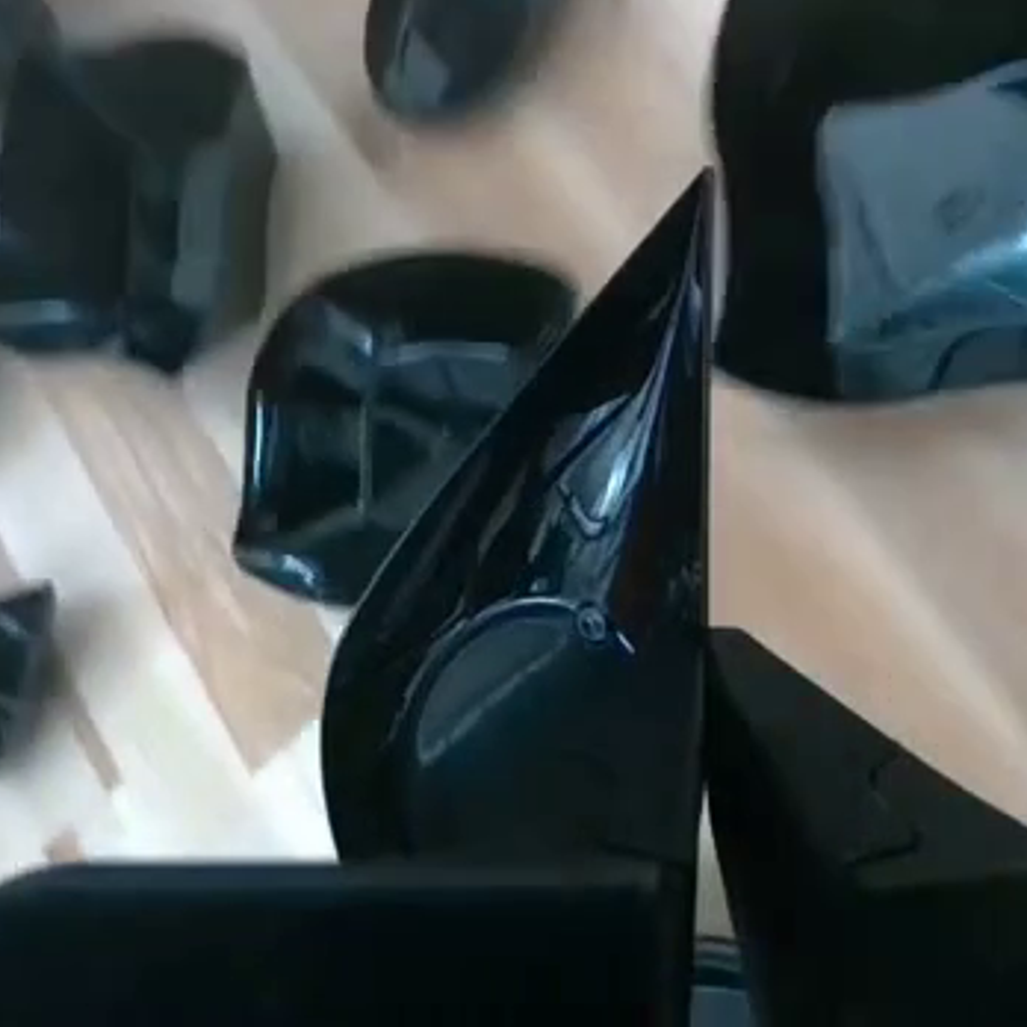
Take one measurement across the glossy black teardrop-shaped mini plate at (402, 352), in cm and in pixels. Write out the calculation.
Actual size ≈ 9.7 cm
Edges: (240, 560), (476, 254)
Size in the image = √((476 - 240)² + (560 - 254)²) = 386 px
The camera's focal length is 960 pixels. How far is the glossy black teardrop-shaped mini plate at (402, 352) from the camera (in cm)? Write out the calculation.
Depth = focal length · actual size / size in the image = 960 · 9.7 / 386 = 24.1 cm
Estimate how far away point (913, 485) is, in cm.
20.5
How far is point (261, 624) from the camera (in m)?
0.270
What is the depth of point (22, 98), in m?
0.261
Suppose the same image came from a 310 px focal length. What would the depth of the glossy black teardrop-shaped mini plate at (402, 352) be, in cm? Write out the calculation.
Depth = focal length · actual size / size in the image = 310 · 9.7 / 386 = 7.8 cm
